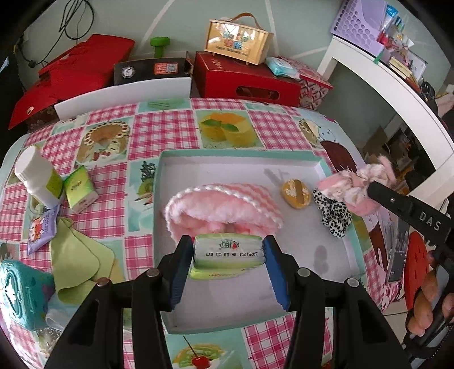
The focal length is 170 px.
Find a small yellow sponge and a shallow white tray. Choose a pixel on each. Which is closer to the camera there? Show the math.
Small yellow sponge: at (296, 193), depth ~ 25.1 cm
Shallow white tray: at (298, 161), depth ~ 30.0 cm
Compare the depths: 25.1 < 30.0
Answer: small yellow sponge
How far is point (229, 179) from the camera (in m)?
0.262
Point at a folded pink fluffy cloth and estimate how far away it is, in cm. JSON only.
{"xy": [224, 204], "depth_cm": 18.3}
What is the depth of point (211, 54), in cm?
47.4
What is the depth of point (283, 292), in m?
0.070
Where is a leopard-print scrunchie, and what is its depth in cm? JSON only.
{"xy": [333, 213], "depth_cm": 24.0}
